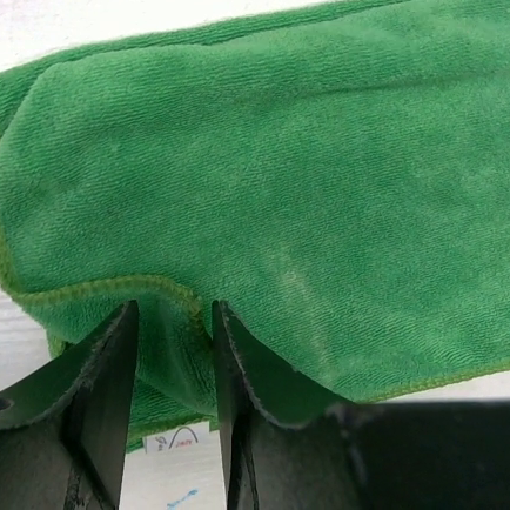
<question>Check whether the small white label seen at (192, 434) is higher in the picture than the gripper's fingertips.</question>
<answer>no</answer>
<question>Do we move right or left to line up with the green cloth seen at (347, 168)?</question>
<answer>right</answer>
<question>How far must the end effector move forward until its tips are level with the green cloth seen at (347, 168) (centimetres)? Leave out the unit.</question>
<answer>5.2</answer>
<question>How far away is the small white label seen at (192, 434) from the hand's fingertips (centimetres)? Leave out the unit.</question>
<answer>6.8</answer>
